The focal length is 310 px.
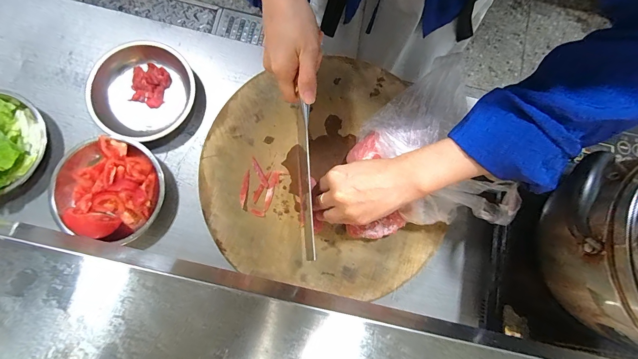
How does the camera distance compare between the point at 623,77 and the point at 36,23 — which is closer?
the point at 623,77

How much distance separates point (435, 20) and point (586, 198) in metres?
0.387

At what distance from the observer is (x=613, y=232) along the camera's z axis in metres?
0.287

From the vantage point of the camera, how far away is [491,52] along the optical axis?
4.360ft

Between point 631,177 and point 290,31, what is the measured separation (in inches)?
14.21

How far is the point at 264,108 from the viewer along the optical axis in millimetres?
437

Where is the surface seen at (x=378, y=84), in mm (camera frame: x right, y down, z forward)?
(86, -137, 450)

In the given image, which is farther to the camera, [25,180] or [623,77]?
[25,180]

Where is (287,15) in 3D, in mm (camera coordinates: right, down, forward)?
(-32, -165, 312)

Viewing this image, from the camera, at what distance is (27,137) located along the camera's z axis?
1.460ft

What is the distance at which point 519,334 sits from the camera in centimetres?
38.3

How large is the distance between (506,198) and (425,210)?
3.43 inches

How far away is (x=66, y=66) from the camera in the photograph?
472 millimetres

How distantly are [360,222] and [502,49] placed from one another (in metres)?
1.375

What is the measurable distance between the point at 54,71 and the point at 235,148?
31.4cm

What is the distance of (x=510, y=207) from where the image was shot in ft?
1.148

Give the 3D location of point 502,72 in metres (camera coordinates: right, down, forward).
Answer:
(0.778, -0.455, 1.318)

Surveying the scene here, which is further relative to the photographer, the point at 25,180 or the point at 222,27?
the point at 222,27

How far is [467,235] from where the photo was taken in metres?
0.467

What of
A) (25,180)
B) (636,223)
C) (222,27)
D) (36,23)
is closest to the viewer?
(636,223)

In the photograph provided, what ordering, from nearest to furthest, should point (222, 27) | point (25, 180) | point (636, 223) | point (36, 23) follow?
point (636, 223), point (25, 180), point (36, 23), point (222, 27)

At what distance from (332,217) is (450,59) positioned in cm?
26.0

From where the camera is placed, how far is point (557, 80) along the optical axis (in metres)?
0.277
